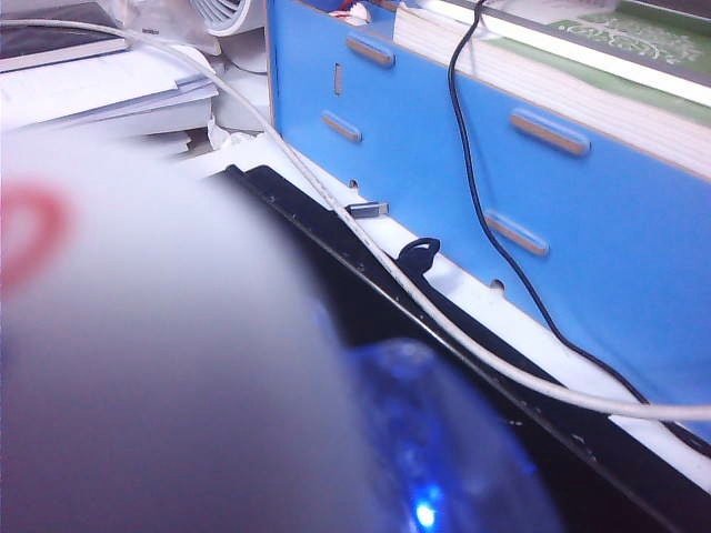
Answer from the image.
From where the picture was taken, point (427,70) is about twenty-nine centimetres away.
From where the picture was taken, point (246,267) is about twenty-eight centimetres away.
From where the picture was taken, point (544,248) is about twenty-seven centimetres away.
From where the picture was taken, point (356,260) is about twenty-nine centimetres away.
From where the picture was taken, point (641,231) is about twenty-three centimetres away.
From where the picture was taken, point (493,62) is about twenty-seven centimetres away.
